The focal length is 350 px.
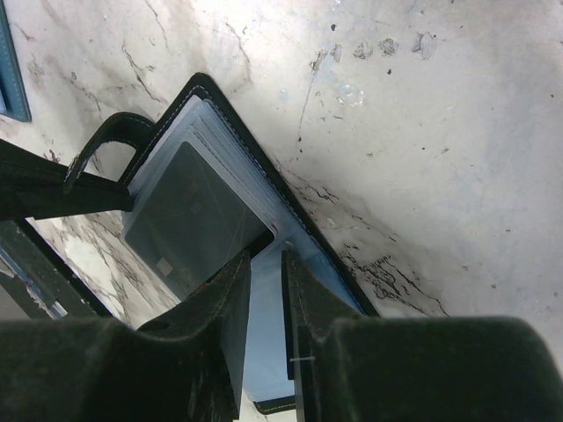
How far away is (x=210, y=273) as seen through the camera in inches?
6.64

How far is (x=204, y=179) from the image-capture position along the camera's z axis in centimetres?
14.6

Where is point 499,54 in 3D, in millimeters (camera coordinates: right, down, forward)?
(58, -43, 92)

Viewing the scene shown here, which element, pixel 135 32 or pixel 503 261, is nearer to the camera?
pixel 503 261

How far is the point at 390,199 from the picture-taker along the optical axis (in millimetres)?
123

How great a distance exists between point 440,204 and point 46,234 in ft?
0.965

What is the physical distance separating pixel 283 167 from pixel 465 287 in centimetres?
8.1

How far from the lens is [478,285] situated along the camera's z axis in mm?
119

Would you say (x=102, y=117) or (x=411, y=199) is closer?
(x=411, y=199)

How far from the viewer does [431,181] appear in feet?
0.373

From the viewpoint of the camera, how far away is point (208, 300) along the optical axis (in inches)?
3.60

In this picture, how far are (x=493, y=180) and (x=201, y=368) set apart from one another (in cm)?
9.7

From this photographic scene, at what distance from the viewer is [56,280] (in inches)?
12.09

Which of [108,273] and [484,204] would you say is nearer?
[484,204]

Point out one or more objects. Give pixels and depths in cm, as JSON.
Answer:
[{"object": "holder", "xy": [202, 123], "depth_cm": 13.9}, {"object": "card", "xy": [198, 220], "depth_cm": 15.7}]

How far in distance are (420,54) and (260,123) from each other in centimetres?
6.2

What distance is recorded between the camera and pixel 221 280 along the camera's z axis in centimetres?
10.8

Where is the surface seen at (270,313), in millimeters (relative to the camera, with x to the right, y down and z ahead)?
(-7, 47, 164)
